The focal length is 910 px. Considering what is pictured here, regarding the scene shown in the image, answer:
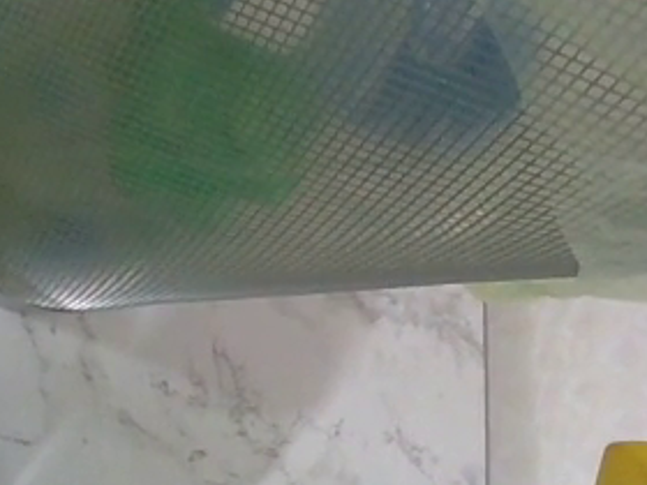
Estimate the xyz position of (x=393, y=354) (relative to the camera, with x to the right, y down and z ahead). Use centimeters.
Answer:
(5.2, 8.4, 68.9)

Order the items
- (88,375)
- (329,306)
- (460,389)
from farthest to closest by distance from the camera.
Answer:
(460,389)
(329,306)
(88,375)

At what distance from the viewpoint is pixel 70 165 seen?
0.893 feet

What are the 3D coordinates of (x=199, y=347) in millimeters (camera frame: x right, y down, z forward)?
(-66, 56, 482)

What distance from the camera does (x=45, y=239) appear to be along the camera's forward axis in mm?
303

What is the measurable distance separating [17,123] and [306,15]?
0.108m

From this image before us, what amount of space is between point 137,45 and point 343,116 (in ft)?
0.196

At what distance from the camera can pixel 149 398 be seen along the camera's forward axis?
0.441 m

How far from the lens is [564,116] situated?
195 mm

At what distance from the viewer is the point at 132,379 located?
432mm

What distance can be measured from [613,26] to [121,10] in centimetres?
12.6

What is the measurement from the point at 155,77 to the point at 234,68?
0.025m

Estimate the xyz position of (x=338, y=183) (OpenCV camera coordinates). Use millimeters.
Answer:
(4, -16, 242)

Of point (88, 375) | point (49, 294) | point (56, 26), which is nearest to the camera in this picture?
point (56, 26)

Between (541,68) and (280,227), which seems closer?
(541,68)

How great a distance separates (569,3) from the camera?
0.177 m

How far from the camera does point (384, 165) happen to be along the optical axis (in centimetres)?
23.1

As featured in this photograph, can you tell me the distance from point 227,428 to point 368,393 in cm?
17.3

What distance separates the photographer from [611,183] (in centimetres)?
20.4

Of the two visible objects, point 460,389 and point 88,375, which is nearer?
point 88,375

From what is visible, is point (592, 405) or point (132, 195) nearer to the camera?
point (132, 195)

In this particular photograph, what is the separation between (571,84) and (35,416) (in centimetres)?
27.7

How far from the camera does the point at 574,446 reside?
862 mm
